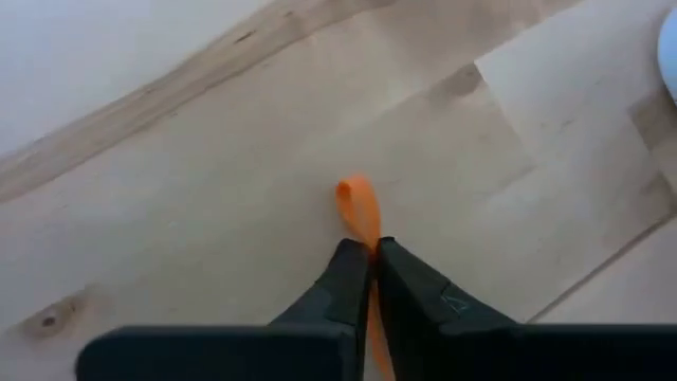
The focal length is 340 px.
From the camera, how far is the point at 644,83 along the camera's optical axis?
0.120 m

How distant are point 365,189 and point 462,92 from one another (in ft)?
0.149

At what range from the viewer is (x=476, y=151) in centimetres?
11.0

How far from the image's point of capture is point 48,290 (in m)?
0.092

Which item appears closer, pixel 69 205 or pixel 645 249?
pixel 69 205

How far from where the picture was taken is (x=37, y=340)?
0.300 feet

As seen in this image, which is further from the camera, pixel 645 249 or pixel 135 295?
pixel 645 249

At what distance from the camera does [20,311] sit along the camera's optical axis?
3.59 inches

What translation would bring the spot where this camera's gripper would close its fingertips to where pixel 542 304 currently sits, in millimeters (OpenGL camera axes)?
(55, -17, -1)

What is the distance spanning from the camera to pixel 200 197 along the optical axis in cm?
9.9

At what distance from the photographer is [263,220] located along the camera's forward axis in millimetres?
101

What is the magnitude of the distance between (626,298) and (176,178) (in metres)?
0.151

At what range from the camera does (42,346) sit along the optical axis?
91mm

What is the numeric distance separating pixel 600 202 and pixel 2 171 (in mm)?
182

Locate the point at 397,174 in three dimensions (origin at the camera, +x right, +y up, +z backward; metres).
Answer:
(0.017, 0.006, -0.107)

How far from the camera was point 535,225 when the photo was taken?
0.367ft

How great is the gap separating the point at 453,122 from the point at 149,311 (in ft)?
0.350

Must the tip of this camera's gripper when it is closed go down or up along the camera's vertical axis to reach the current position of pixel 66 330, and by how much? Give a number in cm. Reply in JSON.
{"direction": "down", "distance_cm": 1.8}

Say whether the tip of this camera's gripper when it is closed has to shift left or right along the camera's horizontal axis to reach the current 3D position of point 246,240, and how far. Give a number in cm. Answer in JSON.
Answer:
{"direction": "left", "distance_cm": 3.8}

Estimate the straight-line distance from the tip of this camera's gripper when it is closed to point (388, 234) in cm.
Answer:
0.9

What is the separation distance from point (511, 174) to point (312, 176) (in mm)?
65

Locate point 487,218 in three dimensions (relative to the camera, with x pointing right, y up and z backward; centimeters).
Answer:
(4.7, -0.8, -11.0)

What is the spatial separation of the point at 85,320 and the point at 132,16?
0.087 m

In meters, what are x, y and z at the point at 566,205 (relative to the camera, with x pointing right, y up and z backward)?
(0.075, -0.004, -0.114)
